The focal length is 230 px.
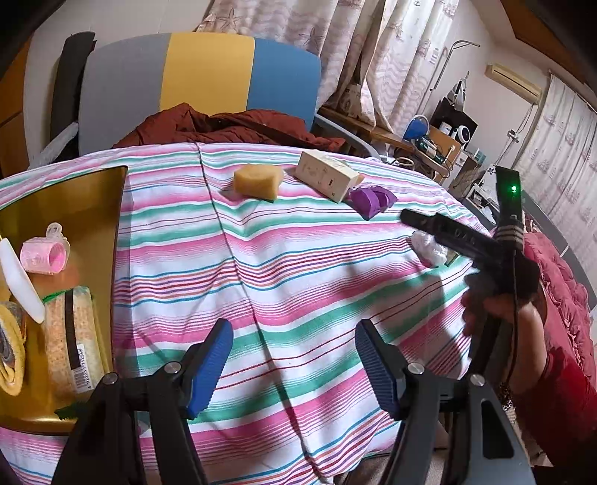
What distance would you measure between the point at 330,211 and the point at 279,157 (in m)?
0.187

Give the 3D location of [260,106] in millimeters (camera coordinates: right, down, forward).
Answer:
(-146, -695, 856)

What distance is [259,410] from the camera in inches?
5.17

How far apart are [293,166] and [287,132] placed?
0.873 ft

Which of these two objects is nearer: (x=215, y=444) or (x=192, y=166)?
(x=215, y=444)

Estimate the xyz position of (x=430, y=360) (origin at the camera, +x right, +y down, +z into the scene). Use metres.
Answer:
(0.147, 0.107, 0.196)

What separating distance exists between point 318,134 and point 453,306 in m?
1.110

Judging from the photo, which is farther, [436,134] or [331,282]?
[436,134]

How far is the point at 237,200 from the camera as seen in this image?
0.298m

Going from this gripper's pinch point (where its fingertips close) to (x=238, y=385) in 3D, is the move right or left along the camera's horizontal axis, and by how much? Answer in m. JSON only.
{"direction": "left", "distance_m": 0.038}

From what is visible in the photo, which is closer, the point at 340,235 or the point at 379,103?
the point at 340,235

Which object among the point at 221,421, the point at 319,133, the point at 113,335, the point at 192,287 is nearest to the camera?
the point at 113,335

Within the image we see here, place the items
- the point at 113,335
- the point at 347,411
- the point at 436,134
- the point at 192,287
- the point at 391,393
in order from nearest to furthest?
the point at 391,393 < the point at 113,335 < the point at 347,411 < the point at 192,287 < the point at 436,134

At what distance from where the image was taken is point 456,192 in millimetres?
2234

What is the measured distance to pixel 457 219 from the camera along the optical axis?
54.9cm

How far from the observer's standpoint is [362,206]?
0.361 metres

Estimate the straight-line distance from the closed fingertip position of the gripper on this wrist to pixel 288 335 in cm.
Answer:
5.8

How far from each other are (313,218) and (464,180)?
2.982 meters

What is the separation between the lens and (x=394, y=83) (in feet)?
3.682

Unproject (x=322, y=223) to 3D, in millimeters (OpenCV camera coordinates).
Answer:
(40, -51, 306)

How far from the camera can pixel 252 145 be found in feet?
1.480

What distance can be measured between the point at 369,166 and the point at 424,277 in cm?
41.9

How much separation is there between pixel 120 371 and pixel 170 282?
107mm

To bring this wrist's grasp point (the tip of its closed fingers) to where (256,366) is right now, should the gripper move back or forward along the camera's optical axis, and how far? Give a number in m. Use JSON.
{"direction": "forward", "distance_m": 0.023}

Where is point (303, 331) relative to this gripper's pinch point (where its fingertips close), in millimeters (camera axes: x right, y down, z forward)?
(9, 25, 58)

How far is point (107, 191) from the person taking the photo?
8.32 inches

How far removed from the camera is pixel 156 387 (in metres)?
0.061
